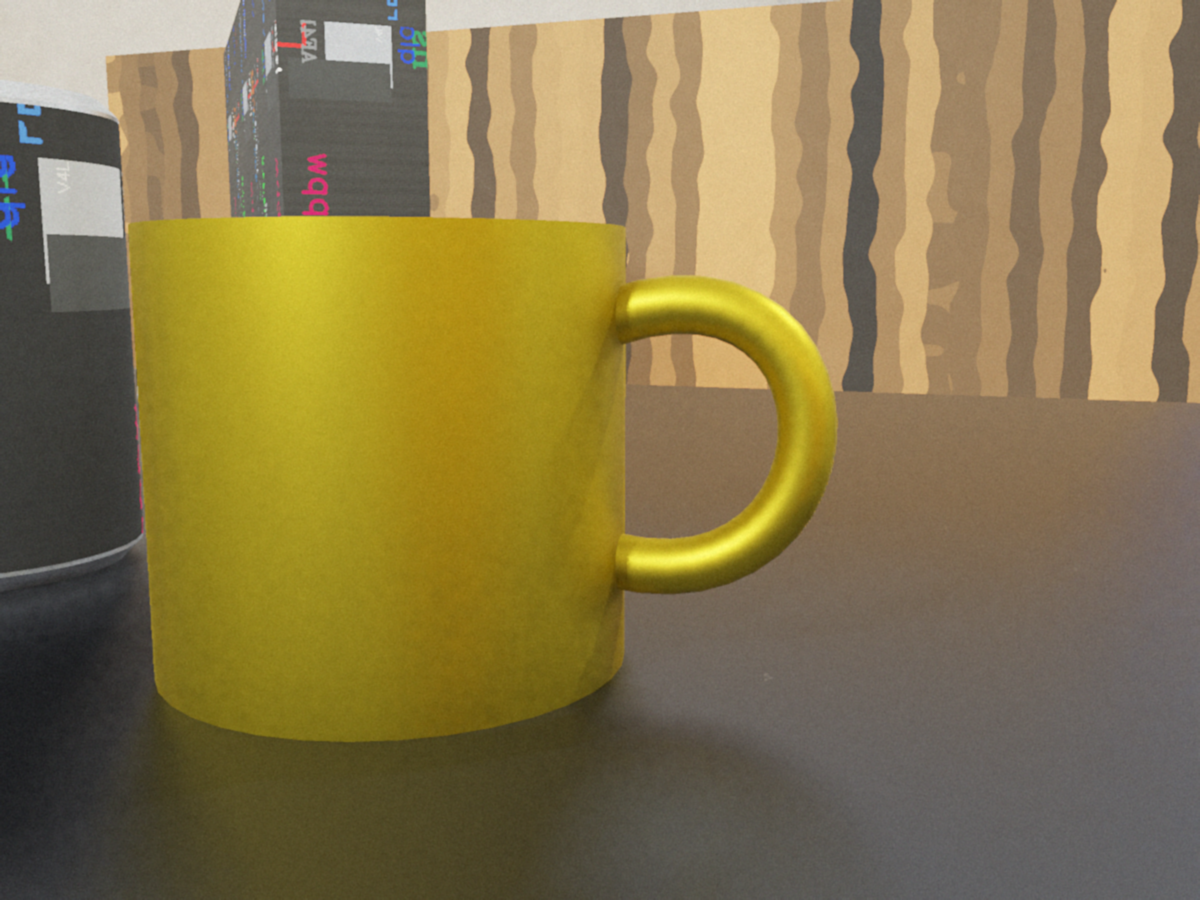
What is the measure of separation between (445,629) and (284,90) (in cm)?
29.3

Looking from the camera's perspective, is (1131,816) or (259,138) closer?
(1131,816)

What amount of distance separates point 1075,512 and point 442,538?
23.6 cm

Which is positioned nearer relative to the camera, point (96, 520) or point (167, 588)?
point (167, 588)

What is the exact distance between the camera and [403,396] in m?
0.17

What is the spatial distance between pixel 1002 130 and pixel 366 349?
90.2cm

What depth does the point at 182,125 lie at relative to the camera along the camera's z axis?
1217 millimetres

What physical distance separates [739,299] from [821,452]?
0.094ft

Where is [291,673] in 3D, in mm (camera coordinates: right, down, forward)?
(-46, 33, 176)

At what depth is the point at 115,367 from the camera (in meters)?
0.28

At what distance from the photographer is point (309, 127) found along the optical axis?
0.42 m

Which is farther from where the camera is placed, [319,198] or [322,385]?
[319,198]

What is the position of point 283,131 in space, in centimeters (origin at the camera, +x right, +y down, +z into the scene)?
(-11.1, -11.2, 41.3)

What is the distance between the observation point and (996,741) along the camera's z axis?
0.18m

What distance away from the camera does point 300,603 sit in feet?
0.57

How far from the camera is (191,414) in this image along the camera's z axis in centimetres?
17.7

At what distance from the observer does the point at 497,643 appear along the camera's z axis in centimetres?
18.1
